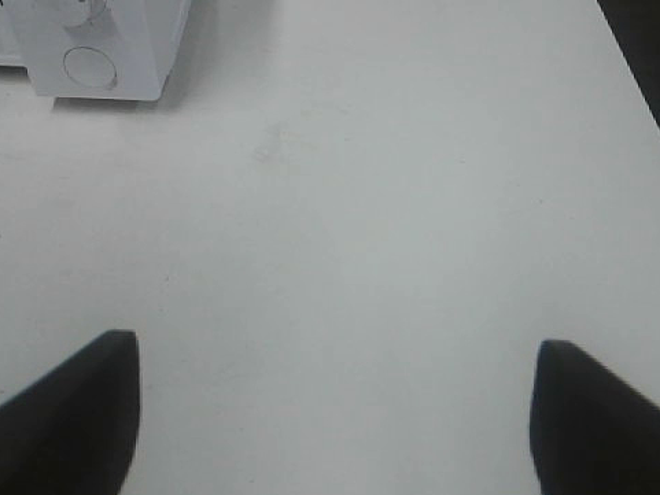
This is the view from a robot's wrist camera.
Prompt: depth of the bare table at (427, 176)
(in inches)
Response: 19.6

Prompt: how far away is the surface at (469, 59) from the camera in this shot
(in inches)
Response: 23.3

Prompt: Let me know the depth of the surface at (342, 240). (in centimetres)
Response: 45.8

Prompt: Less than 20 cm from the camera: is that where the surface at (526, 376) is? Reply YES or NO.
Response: NO

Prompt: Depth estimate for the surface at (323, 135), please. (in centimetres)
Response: 52.4

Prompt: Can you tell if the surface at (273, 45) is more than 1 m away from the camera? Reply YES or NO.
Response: NO

